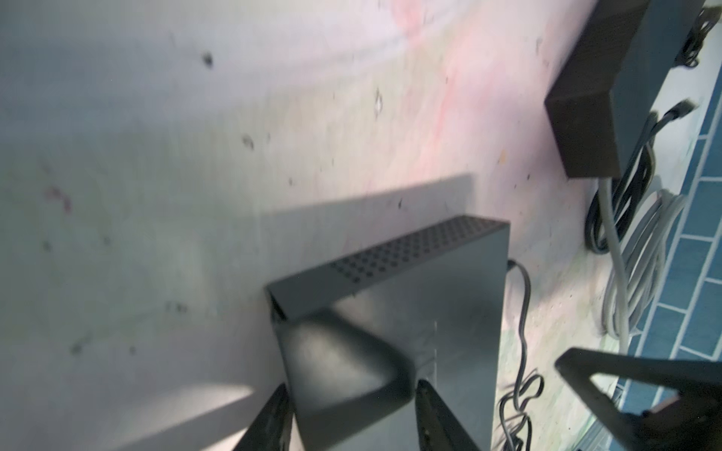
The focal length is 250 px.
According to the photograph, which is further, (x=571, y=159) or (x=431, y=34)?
(x=571, y=159)

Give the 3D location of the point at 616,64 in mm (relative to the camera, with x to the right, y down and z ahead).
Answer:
(135, -87, 129)

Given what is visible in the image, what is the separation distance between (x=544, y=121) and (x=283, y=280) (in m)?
0.173

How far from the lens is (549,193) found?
174mm

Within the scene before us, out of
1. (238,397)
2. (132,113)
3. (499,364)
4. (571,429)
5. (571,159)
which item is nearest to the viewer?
(132,113)

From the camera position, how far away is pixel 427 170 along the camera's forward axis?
0.361 feet

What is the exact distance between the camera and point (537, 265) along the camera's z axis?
187mm

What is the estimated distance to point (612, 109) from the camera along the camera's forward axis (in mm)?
131

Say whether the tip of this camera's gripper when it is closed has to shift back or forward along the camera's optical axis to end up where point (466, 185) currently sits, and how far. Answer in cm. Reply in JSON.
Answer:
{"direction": "forward", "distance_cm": 3.2}

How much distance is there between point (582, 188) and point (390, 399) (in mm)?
223

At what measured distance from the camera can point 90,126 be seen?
0.056 meters

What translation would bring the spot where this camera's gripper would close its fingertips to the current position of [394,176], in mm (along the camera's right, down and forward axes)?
(18, -77, 7)

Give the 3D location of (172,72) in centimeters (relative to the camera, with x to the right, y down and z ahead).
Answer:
(-4.3, -3.9, 6.1)

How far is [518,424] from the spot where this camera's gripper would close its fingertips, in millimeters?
241

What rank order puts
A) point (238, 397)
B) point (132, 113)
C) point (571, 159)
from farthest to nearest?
point (571, 159) > point (238, 397) > point (132, 113)

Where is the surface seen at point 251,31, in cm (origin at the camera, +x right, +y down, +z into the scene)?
(-2.6, -5.3, 6.7)

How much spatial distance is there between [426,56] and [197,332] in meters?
0.121

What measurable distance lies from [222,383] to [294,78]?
93 millimetres

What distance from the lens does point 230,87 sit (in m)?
0.067

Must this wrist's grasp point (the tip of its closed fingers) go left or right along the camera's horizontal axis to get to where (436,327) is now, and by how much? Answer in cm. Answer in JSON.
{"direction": "right", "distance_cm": 3.2}

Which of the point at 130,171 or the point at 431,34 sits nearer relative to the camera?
the point at 130,171

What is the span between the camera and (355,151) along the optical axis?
3.55 inches

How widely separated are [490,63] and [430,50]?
0.130ft

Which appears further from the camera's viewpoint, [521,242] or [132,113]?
[521,242]

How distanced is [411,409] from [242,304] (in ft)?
0.233

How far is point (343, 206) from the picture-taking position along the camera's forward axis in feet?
0.304

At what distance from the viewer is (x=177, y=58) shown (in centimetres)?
6.1
